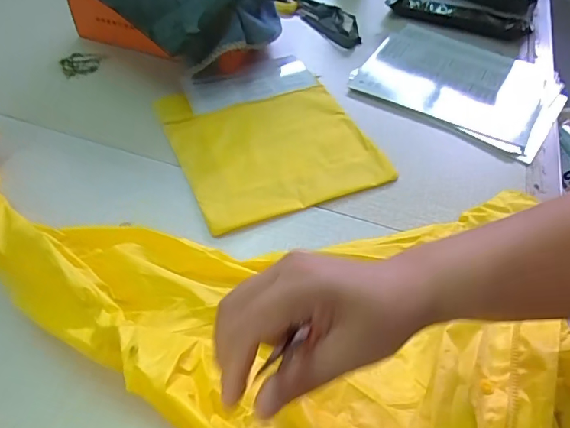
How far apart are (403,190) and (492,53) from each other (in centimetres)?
47.4

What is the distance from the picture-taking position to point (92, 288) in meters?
0.408

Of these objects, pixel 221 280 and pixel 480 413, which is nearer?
pixel 480 413

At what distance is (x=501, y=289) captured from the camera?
0.282 meters

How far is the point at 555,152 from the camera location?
723 millimetres

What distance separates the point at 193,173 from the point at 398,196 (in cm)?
27.4

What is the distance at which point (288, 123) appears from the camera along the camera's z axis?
709 millimetres

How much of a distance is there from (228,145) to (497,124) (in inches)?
43.13

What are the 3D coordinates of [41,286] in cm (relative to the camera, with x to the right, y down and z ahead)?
(-21.9, 6.6, 42.1)

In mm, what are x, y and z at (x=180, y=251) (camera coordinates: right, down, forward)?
(-104, 37, 466)

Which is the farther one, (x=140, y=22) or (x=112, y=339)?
(x=140, y=22)

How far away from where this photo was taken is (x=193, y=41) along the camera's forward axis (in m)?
0.672

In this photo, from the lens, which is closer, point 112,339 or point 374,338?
point 374,338

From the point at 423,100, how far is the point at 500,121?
0.331 meters

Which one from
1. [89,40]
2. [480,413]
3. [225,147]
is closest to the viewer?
[480,413]

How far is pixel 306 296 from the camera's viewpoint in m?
0.236

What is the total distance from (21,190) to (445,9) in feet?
2.845

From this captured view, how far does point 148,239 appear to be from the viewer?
0.483 metres

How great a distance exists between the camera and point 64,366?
1.514ft

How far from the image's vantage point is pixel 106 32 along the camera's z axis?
806 mm

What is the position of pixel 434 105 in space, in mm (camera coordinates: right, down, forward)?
(418, -302, 1307)

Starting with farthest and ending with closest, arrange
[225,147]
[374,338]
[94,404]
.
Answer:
[225,147] > [94,404] > [374,338]

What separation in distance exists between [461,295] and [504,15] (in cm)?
88.1
